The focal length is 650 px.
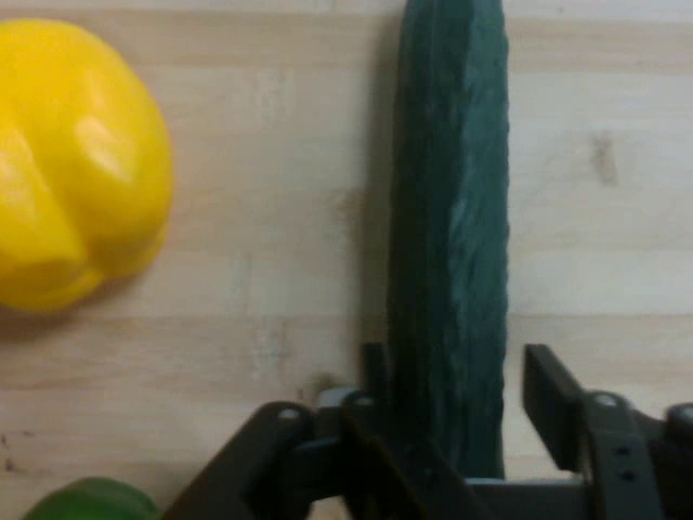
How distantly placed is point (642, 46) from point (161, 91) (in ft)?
0.61

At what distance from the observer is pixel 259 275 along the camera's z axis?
0.747 feet

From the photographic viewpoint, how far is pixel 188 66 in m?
0.24

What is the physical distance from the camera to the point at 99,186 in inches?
6.70

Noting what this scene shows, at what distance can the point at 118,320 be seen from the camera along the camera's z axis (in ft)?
0.72

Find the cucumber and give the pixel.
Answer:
(449, 216)

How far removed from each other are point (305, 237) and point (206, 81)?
7.0 centimetres

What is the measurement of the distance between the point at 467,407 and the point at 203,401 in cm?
9.4

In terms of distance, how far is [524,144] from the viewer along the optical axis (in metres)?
0.25

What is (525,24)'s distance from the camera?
10.14 inches

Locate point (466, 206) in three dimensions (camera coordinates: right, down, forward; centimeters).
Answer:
(3.2, -1.4, 17.4)

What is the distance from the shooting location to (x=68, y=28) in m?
0.18

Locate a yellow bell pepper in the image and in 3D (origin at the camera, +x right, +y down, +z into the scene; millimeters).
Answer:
(72,164), at (-70, -24, 167)

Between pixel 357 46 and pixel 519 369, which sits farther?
pixel 357 46

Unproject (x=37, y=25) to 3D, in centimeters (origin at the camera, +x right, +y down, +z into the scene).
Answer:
(-8.4, -6.4, 17.9)

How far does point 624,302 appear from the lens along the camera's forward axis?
234 mm

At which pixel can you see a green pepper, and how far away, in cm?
(88,501), 17.1 cm

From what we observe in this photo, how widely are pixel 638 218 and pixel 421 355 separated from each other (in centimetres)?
12.1

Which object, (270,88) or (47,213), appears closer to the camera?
(47,213)

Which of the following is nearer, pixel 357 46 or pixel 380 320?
pixel 380 320
